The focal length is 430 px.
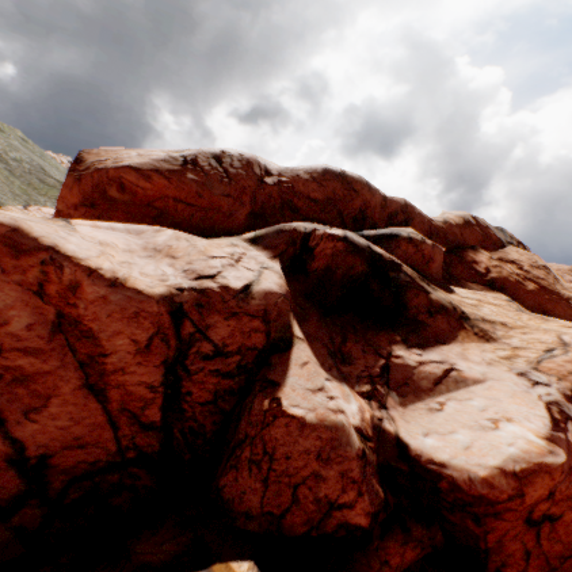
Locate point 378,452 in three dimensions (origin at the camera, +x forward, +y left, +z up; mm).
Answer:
(14252, -3151, -5626)

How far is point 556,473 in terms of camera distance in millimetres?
12490

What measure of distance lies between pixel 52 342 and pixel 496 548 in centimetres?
1546

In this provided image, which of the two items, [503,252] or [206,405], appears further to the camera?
[503,252]

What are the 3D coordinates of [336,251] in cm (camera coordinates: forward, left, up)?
(2050, -242, 159)

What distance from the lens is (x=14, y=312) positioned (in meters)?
14.0

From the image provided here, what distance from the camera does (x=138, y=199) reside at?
939 inches

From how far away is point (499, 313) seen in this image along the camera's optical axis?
22949 millimetres

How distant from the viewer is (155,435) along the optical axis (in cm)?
1512

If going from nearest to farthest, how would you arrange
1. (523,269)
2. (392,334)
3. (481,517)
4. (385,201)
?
(481,517)
(392,334)
(385,201)
(523,269)

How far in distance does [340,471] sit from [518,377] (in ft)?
29.4

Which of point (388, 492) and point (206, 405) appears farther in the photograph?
point (206, 405)

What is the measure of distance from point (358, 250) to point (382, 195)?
861 cm

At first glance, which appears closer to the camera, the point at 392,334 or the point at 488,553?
the point at 488,553

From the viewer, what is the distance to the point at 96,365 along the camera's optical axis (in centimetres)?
1434

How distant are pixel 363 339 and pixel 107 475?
36.0ft

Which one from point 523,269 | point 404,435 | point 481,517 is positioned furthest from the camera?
point 523,269

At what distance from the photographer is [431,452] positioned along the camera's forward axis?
44.7 ft

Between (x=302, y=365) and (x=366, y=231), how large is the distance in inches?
428

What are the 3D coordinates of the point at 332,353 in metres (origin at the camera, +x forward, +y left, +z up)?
(17.01, -1.87, -2.69)

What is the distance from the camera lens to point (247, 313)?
1637 centimetres

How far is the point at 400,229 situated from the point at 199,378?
1524 centimetres

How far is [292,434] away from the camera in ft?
43.4
